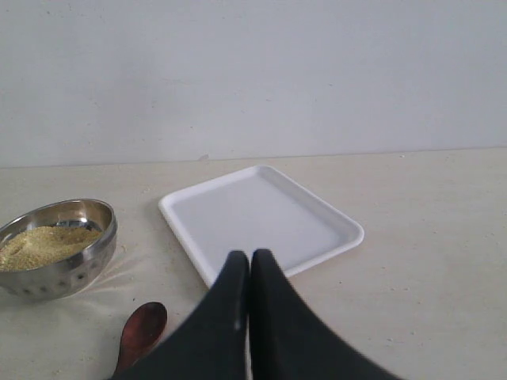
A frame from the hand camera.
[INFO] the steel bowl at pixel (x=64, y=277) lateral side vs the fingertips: left
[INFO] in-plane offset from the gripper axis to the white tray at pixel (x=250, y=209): 4 millimetres right; 169 millimetres down
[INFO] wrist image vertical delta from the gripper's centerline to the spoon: 197 millimetres down
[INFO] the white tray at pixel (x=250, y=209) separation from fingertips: 432 millimetres
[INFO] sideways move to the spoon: 99 millimetres left
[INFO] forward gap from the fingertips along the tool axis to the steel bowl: 239 millimetres
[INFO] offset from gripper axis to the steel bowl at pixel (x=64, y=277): 187 millimetres left; 167 millimetres down
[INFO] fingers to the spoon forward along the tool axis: 201 millimetres
